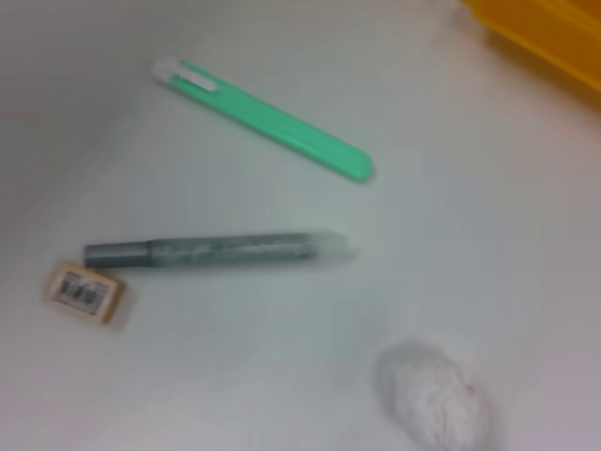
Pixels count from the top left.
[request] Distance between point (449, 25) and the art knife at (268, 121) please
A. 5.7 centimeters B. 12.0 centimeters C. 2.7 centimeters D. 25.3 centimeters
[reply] B
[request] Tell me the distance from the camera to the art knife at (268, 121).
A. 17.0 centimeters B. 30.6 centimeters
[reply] B
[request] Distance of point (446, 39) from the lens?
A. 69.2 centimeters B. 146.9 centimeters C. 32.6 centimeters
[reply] C
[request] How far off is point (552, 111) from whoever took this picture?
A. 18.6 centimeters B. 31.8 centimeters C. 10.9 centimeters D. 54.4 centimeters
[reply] B
